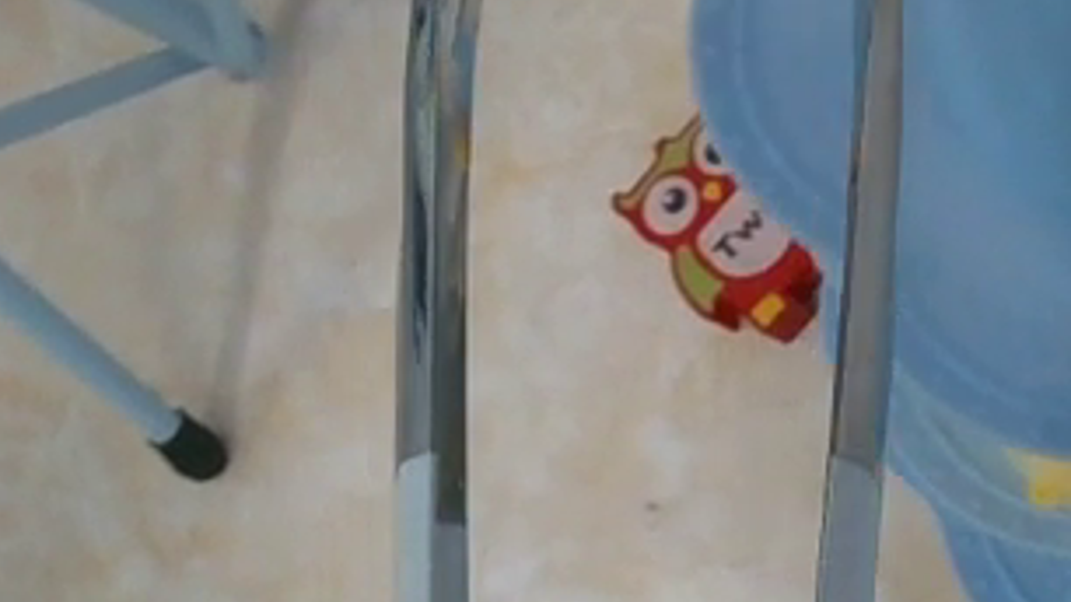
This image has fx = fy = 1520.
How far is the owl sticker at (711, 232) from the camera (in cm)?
46.8
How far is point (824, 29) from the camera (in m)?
0.218
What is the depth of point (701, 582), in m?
0.452
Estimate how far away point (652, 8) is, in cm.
48.2
